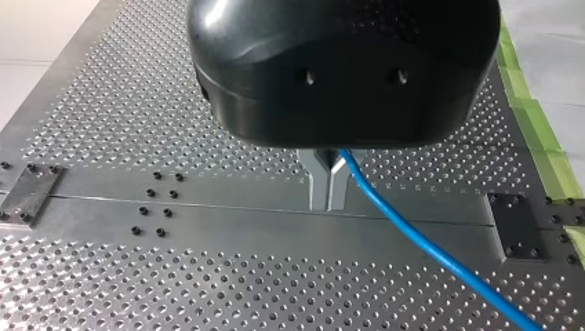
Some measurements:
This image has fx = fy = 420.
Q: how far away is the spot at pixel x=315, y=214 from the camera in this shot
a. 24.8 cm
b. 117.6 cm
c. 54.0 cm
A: c
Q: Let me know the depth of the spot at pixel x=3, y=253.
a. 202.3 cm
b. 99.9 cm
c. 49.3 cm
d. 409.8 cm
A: c
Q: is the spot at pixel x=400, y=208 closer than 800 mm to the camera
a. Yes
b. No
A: a
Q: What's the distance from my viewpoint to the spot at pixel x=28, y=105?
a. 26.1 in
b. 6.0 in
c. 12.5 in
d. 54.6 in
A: a
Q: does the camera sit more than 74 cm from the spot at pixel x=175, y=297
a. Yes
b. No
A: b
